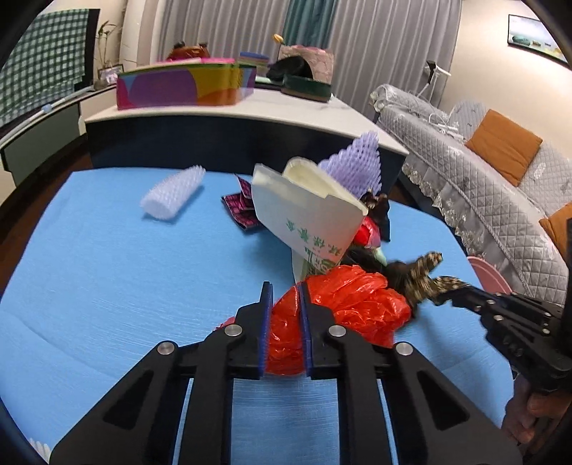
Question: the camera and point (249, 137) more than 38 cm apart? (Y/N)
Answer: N

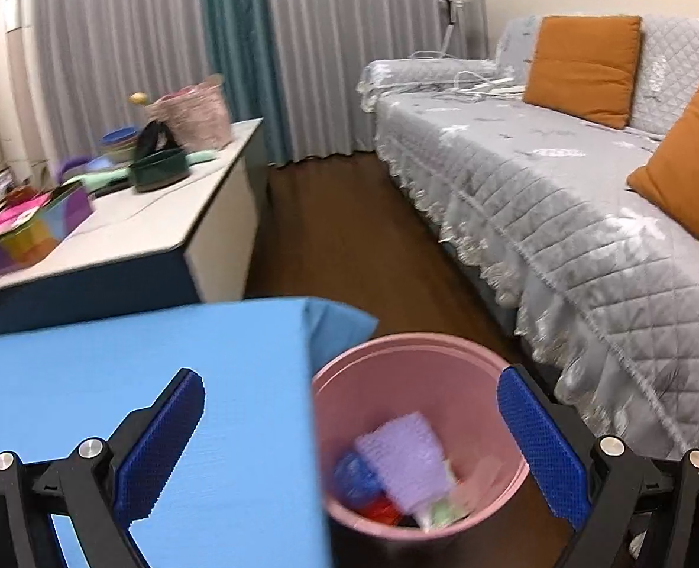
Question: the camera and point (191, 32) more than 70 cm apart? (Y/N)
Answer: Y

